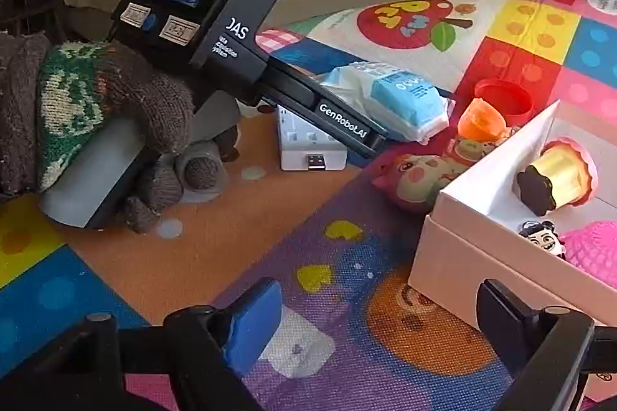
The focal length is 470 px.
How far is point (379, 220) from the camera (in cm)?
31.2
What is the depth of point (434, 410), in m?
0.202
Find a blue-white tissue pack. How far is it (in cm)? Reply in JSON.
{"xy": [408, 104], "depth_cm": 37.5}
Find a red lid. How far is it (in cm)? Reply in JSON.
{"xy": [504, 96], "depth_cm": 48.4}
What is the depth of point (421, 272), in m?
0.253
